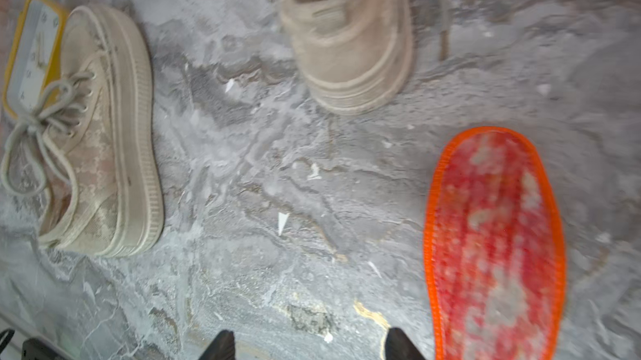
Distance of the yellow clock at (34,57) relative to the shoe at (83,140) (centimetres)? Reply in plain English.
Measured point to point, the shoe at (83,140) and the yellow clock at (34,57) are 19.8 cm apart.

So how long's the shoe at (83,140) (centimetres)? Reply in plain English.
Taking its longest dimension, the shoe at (83,140) measures about 22.7 cm.

What's the depth to the yellow clock (centimetres)? Reply in plain English.
The camera is separated from the yellow clock by 34.0 cm.

which one is more distant the shoe at (83,140) or the red-orange insole
Reply in plain English.
In terms of distance to the camera, between the shoe at (83,140) and the red-orange insole the larger belongs to the shoe.

